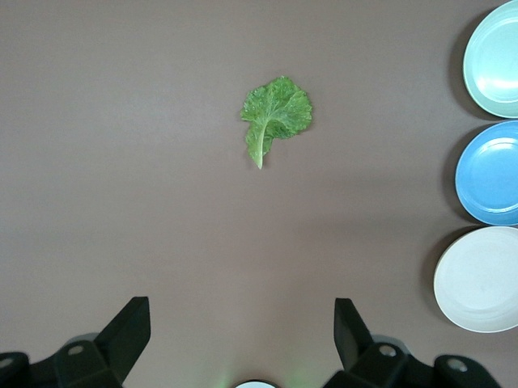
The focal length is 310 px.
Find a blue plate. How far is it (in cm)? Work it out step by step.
Position in the image: (489, 171)
Opposite edges: (486, 129), (486, 223)
Size in the image = 223 − 129 = 94 px
Actual size ≈ 17.7 cm
Depth = focal length × actual size / size in the image = 310 × 17.7 / 94 = 58.4 cm
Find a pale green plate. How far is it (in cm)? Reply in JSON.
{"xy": [494, 57], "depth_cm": 55.2}
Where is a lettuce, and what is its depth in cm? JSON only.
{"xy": [279, 110], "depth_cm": 58.6}
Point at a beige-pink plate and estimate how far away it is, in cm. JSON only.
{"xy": [479, 279], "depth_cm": 62.9}
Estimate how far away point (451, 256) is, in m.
0.620
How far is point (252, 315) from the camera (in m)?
0.674
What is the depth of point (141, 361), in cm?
70.6
